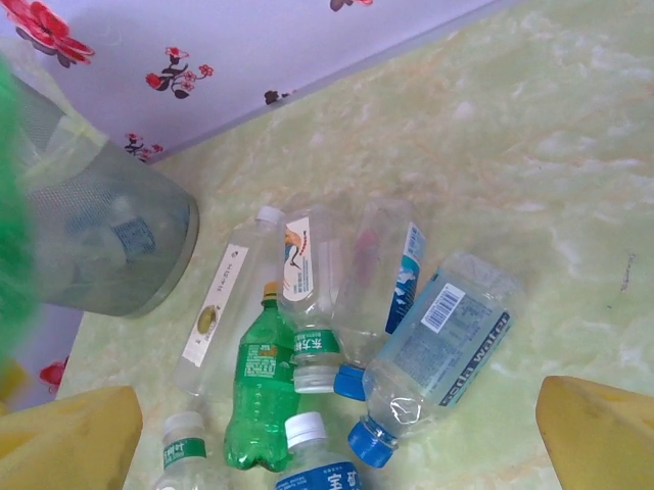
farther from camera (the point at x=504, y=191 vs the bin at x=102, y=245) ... bin at x=102, y=245
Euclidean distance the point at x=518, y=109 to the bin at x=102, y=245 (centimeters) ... 46.4
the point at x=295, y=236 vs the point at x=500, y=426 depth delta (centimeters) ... 9.3
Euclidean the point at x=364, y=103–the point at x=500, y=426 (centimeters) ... 36.8
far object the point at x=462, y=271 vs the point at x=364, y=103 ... point at x=364, y=103
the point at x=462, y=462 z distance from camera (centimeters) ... 27.5
